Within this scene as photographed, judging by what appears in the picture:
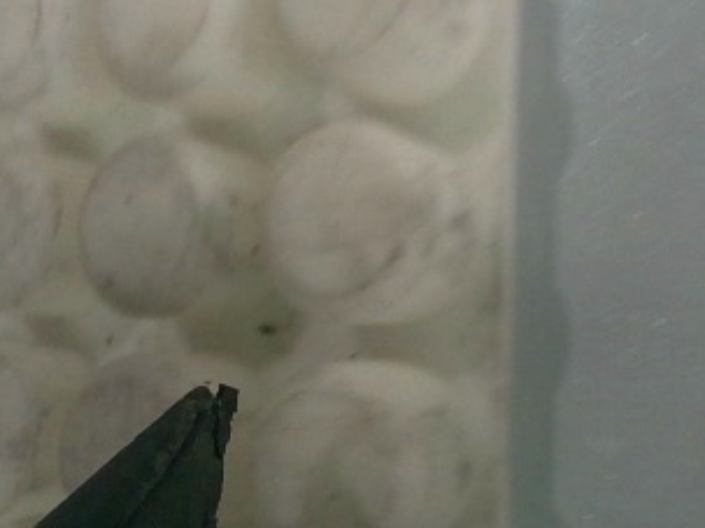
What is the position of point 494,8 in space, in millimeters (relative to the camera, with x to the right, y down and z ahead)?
(19, -35, 124)

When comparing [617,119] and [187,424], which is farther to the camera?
[617,119]

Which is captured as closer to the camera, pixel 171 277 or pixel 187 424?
pixel 187 424

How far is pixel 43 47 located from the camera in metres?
0.154

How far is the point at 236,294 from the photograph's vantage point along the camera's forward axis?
0.432ft

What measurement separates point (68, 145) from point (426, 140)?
0.208ft

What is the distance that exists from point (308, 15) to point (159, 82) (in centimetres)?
2.7

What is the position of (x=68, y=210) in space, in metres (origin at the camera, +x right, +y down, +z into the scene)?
(-0.042, -0.008, 0.147)

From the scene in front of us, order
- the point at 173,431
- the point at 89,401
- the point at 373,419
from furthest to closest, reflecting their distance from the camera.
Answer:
the point at 89,401
the point at 373,419
the point at 173,431

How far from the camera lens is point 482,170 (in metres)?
0.125

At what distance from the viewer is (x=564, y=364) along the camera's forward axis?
0.142 meters

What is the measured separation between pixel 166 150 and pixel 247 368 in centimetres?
3.3

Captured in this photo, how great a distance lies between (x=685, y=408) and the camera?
0.437 ft

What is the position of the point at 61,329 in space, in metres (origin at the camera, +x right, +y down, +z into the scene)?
(-0.044, 0.010, 0.150)

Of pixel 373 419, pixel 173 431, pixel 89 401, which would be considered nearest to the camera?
pixel 173 431

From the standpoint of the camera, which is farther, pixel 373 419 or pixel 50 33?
pixel 50 33

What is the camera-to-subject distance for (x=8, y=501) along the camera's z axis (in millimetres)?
144

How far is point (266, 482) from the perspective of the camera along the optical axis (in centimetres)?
11.9

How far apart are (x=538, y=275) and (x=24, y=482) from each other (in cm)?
8.1

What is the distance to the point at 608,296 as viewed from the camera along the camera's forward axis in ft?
0.456

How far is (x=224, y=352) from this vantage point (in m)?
0.133

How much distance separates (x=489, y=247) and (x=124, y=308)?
0.053 meters
